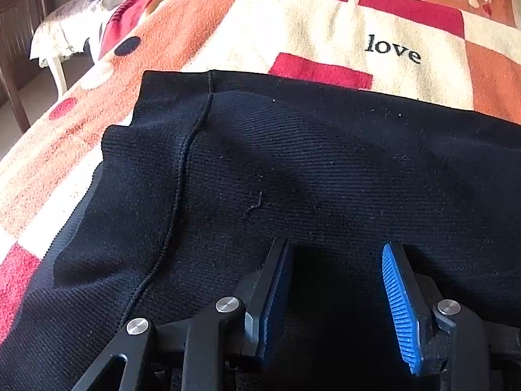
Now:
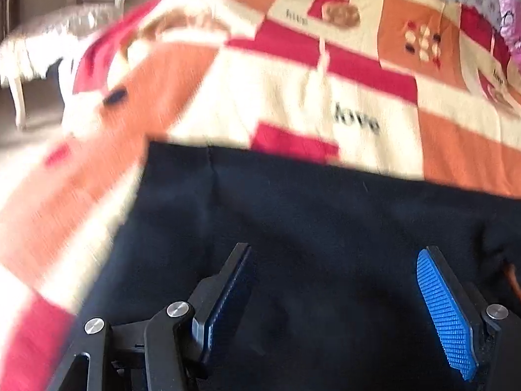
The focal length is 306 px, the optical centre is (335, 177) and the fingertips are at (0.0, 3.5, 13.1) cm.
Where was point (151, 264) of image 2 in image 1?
[126, 203]
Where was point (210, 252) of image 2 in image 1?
[187, 185]
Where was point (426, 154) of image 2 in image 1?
[476, 88]
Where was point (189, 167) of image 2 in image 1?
[185, 93]
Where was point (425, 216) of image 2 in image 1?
[474, 154]
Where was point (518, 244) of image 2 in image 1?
out of view
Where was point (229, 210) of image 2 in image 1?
[221, 137]
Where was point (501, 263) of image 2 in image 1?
out of view
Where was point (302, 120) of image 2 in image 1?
[330, 52]
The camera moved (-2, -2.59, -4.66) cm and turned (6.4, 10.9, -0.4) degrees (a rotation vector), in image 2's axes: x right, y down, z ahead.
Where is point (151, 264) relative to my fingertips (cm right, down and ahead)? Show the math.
In image 1: (126, 203)
Lens distortion: too large to triangulate
Depth: about 13.6 cm
Right of the camera: about -9.8 cm
Down from the camera: about 4.6 cm
Offset = (right, down, depth) - fingertips = (-9.8, 4.6, 13.6) - (0.0, 3.5, 13.1) = (-9.8, 1.1, 0.5) cm
Between the fingers? no
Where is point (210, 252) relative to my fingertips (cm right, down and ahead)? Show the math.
In image 1: (187, 185)
Lens distortion: large, but it mostly cancels out here
Without the rotation = (187, 185) rotated by (-6.4, -10.9, 0.4) degrees = (105, 221)
Shift in x = 105 - 210 = -105 px
Pixels from centre = 105 - 335 = -230 px
Depth = (focal length * move right - pixels from centre * move ahead) / shift = (306 * (-2) - (-230) * (-4.66)) / (-105) = (-612 - 1071.8) / (-105) = -1683.8 / (-105) = 16.0 cm
Right of the camera: about -7.1 cm
Down from the camera: about 4.3 cm
Offset = (right, down, depth) - fingertips = (-7.1, 4.3, 16.0) - (0.0, 3.5, 13.1) = (-7.1, 0.8, 2.9) cm
Between the fingers? no
